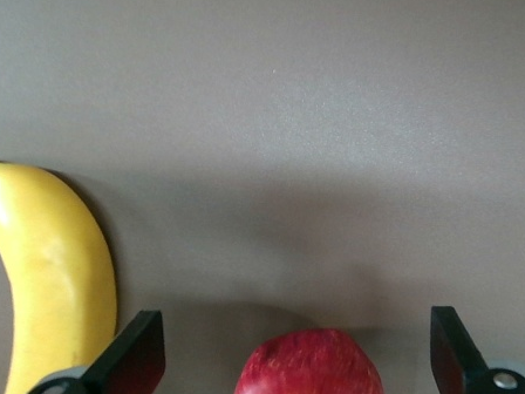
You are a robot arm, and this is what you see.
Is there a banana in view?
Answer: yes
